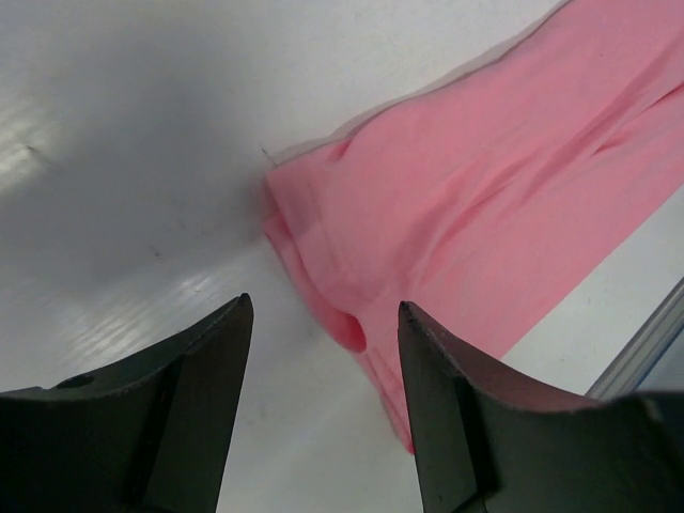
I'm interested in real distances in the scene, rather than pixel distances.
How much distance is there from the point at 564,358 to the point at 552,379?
23 mm

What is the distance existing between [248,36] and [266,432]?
20.1 cm

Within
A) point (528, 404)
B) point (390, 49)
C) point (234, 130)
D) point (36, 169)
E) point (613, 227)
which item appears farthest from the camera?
point (613, 227)

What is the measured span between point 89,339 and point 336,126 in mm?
144

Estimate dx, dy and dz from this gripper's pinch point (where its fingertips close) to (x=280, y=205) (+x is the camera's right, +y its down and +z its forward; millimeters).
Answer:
(-22, -42, 44)

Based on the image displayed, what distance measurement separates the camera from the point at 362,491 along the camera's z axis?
0.296m

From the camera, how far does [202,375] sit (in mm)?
99

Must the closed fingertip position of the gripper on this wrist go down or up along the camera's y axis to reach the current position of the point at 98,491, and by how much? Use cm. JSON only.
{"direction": "down", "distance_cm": 1.8}

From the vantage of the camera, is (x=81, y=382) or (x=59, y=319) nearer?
(x=81, y=382)

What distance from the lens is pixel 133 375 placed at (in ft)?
0.260

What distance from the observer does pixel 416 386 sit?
11.7 cm

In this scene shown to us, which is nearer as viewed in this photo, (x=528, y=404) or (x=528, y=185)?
(x=528, y=404)

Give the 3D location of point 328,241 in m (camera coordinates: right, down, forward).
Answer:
(-0.006, -0.009, 0.215)

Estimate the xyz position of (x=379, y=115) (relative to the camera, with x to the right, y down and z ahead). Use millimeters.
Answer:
(20, -72, 210)

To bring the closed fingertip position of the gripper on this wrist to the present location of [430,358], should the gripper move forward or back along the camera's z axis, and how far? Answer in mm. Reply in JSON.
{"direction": "back", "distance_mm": 50}

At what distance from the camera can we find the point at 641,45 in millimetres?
304

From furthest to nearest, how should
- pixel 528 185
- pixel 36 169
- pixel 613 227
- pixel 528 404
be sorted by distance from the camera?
pixel 613 227
pixel 528 185
pixel 36 169
pixel 528 404

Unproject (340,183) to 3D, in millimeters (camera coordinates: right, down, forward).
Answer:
(0, -37, 206)

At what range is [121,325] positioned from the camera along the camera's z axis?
176 mm

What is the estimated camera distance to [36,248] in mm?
153

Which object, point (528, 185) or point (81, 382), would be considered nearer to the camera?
point (81, 382)

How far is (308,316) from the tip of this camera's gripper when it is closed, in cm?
7.8

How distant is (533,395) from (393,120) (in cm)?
17.3

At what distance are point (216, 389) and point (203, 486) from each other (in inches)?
0.90

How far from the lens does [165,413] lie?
0.079m

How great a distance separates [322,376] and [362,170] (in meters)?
0.120

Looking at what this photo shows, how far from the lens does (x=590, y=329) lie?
399mm
